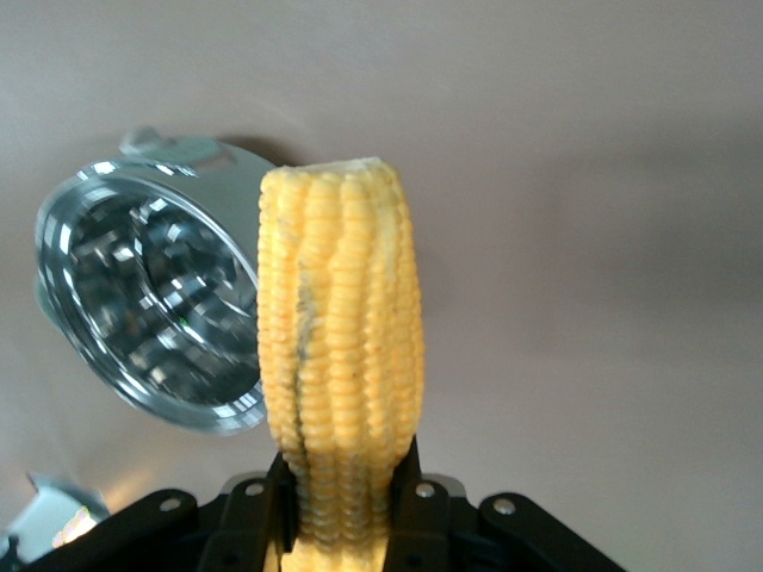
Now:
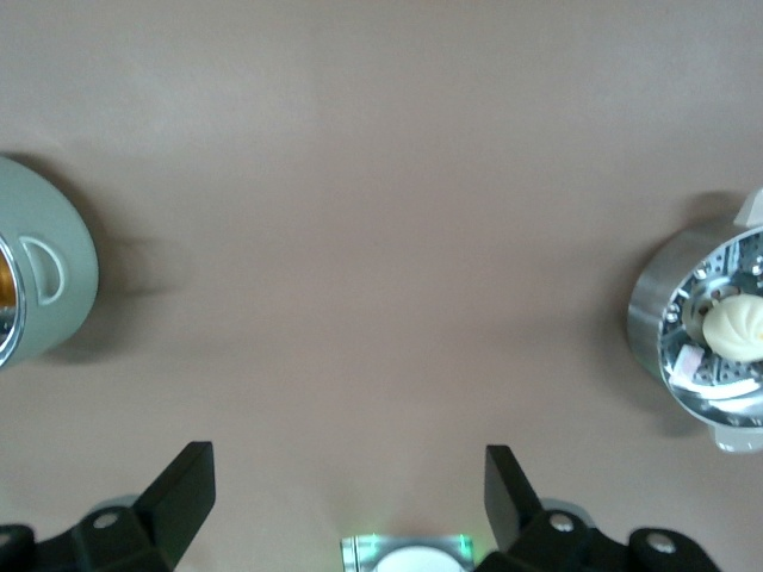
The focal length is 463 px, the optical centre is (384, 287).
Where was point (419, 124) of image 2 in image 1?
out of view
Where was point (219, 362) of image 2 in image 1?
[480, 399]
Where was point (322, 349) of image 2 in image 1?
[632, 403]
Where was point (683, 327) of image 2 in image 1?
out of view
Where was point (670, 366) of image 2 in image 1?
out of view
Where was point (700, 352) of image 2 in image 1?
out of view
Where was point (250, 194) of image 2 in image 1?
[566, 187]
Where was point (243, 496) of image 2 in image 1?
hidden
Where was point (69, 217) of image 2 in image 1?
hidden
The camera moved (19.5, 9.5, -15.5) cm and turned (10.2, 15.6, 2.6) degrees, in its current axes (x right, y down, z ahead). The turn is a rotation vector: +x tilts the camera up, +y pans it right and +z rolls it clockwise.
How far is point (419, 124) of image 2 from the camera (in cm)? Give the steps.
In image 1: out of view, so can't triangulate
Depth ≈ 51.6 cm
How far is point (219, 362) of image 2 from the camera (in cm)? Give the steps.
In image 1: (480, 399)
Lens distortion: small
Corrected for the turn = (480, 399) rotated by (-10.2, -15.6, -2.6) degrees = (361, 486)
Parallax in x = 361 − 219 = 142 px
Pixels from centre = 361 − 384 = -23 px
Depth = (focal length × move right − pixels from centre × move ahead) / parallax = (463 × 19.5 − (-23) × (-15.5)) / 142 = (9028.5 − 356.5) / 142 = 8672 / 142 = 61.1 cm
